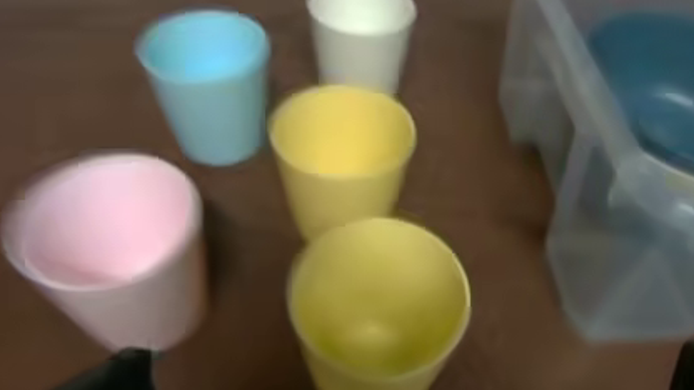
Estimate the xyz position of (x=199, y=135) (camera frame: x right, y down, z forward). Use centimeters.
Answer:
(-9.5, -3.9, 36.3)

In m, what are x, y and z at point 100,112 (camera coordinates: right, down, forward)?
(-0.184, -0.063, 0.427)

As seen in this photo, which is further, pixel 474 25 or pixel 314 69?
pixel 474 25

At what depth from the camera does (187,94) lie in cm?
32.9

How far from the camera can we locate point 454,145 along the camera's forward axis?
0.408 meters

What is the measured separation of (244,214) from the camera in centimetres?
36.1

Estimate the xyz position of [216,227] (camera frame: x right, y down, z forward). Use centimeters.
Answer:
(-8.2, 2.0, 35.3)

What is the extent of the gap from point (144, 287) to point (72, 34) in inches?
13.75

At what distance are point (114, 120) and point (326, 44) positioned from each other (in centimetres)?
17.2

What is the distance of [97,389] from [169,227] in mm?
225

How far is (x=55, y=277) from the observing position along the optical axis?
0.860ft

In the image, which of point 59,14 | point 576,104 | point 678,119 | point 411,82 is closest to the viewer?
point 576,104

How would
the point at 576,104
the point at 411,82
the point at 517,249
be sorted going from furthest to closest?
the point at 411,82 → the point at 517,249 → the point at 576,104

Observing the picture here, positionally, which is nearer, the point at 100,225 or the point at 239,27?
the point at 100,225

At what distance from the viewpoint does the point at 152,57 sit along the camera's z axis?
1.145 feet

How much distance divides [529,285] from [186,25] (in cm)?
27.8

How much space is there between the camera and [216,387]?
286 millimetres

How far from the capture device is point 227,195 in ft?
1.219

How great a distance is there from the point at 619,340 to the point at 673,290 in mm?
64

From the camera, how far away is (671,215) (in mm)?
196

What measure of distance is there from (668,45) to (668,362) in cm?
22.5

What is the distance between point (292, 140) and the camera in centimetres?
32.1
